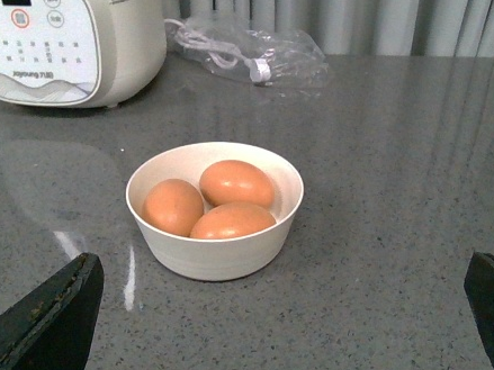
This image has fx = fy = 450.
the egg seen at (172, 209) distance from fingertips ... 19.9 centimetres.
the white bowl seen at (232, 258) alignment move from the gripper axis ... 1.3 centimetres left, 11.4 centimetres down.
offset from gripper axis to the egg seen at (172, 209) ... 5.2 centimetres left, 10.2 centimetres down.
